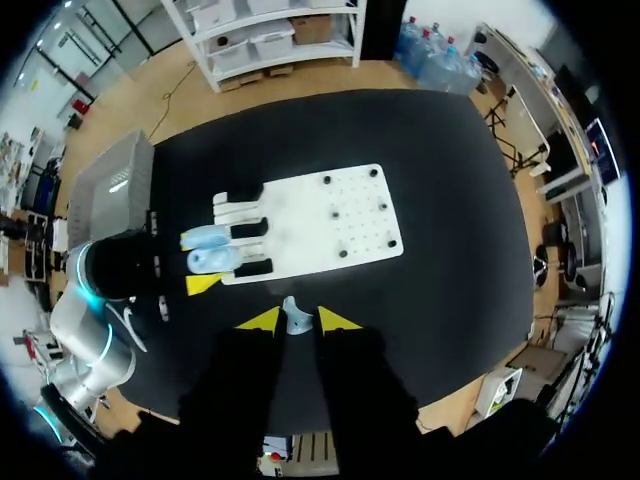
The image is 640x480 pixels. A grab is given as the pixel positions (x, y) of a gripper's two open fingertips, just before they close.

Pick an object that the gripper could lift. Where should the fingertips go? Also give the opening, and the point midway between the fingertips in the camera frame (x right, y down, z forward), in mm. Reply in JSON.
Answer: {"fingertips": [[247, 183], [248, 209]], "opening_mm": 45, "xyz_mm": [-96, -60, 331]}

